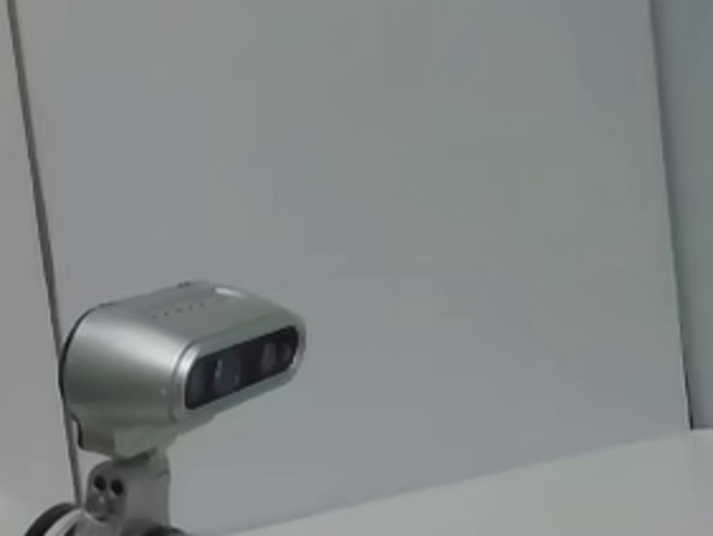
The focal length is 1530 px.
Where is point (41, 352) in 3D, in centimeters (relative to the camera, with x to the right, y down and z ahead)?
(-17.6, 4.7, 88.5)

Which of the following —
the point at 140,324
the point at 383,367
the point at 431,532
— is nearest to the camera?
the point at 140,324

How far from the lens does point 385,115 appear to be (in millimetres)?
941

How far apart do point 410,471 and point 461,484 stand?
3.4cm

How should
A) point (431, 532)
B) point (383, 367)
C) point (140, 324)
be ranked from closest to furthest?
point (140, 324) < point (431, 532) < point (383, 367)

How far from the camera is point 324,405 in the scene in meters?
0.943

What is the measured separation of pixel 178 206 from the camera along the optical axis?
0.902 m

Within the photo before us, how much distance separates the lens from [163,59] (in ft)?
2.924

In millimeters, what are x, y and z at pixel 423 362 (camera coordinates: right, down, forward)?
(42, 60, 964)

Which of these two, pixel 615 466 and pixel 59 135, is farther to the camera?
pixel 615 466

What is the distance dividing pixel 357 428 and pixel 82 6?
0.987 feet

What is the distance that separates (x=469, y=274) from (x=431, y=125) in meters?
0.098

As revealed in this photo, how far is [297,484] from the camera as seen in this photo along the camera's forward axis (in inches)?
37.04

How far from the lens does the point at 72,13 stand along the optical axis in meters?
0.872

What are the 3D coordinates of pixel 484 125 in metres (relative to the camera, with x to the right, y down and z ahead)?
(0.081, -0.091, 0.965)

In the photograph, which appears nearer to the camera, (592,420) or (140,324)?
(140,324)

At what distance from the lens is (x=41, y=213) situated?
0.878 metres

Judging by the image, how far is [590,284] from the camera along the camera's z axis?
1.001m

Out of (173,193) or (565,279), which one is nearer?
(173,193)

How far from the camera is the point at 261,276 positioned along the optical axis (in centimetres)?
92.2

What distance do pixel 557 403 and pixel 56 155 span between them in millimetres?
357

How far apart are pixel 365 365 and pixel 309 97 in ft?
0.553

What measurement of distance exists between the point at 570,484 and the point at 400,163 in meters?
0.223
